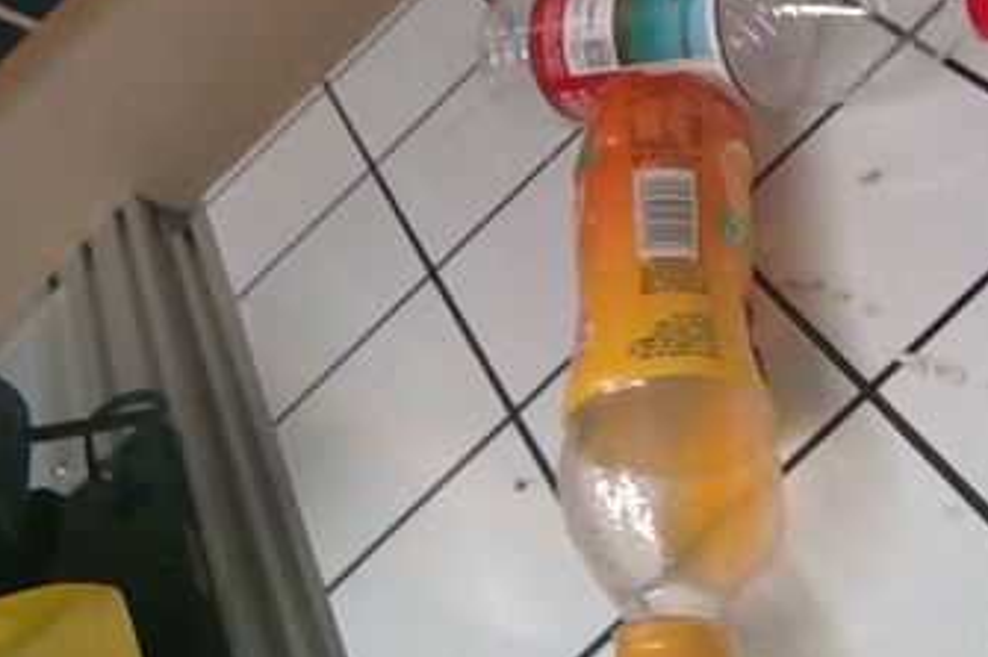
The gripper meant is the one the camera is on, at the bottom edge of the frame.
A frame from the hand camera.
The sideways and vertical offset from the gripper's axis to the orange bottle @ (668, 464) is 1 cm to the right and 13 cm down.
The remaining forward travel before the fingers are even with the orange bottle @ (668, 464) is 18 cm.
